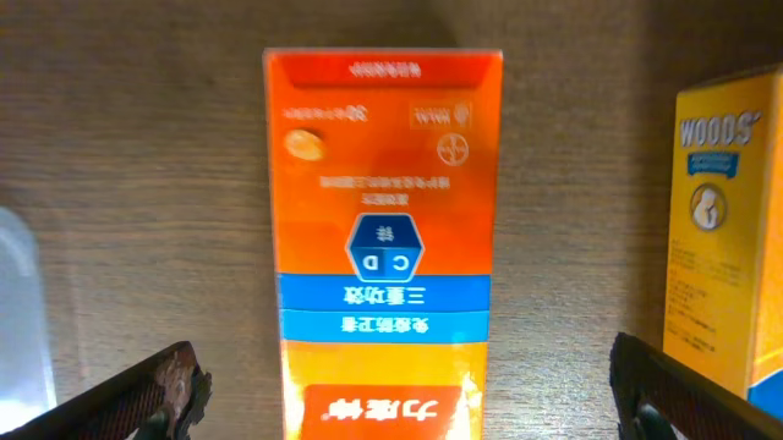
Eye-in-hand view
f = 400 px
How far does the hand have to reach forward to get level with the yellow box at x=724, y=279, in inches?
1.5 in from the fingertips.
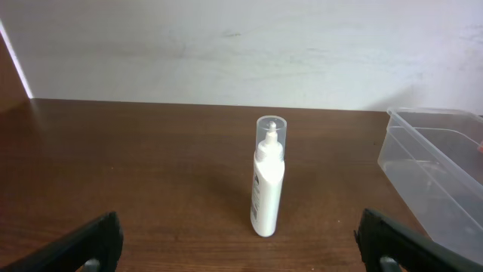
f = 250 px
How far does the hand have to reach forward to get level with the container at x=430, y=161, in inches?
7.0 in from the fingertips.
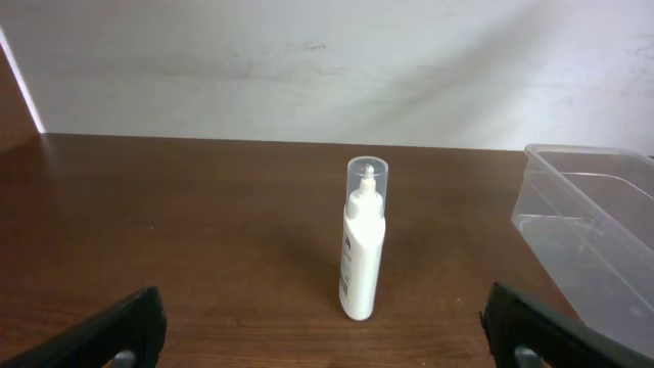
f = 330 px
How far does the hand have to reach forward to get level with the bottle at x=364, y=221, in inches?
5.4 in from the fingertips.
